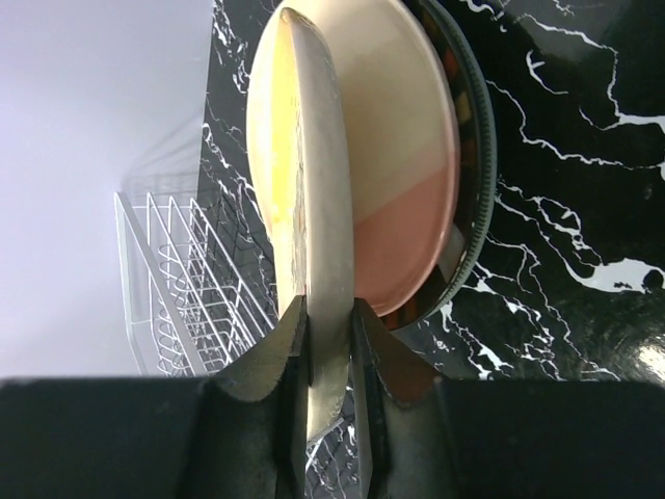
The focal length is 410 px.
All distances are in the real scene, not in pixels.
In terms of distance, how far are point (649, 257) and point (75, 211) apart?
0.596 meters

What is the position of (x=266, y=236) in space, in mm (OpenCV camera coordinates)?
(-77, -19, 450)

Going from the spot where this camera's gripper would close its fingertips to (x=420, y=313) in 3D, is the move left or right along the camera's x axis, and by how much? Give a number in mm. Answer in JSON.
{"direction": "right", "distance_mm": 49}

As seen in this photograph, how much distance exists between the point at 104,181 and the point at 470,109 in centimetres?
49.6

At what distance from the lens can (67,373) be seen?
735 millimetres

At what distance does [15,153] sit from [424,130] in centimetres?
47.1

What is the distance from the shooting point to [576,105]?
0.580ft

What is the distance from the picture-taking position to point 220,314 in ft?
2.071

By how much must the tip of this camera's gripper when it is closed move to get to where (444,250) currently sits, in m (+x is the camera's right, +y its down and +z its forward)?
(0.056, -0.021, 0.056)

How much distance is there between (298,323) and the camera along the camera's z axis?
11.4 cm

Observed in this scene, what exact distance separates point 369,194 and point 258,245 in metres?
0.260

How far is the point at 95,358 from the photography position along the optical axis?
0.750 meters

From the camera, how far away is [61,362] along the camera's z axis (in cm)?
71.1

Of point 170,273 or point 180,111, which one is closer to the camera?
point 180,111

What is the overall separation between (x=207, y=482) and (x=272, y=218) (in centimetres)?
29.6

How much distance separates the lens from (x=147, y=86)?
1.540ft

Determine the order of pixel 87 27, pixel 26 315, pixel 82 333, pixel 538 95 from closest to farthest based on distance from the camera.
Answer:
pixel 538 95, pixel 87 27, pixel 26 315, pixel 82 333

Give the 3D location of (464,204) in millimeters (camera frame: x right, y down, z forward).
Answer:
(60, -23, 191)

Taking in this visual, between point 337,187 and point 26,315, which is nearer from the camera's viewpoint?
point 337,187

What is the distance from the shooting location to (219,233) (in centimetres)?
56.8

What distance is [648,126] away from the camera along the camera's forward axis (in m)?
0.157

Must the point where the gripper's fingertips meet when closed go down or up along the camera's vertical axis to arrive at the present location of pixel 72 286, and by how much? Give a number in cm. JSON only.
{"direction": "down", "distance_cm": 3.0}

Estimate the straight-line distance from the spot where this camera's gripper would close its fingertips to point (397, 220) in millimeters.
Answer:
91

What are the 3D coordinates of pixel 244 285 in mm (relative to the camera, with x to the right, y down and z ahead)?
(-117, 40, 519)

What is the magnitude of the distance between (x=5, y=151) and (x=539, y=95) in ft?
1.701

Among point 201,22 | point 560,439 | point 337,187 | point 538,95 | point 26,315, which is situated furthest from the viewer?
point 26,315

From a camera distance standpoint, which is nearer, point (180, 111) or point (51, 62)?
point (51, 62)
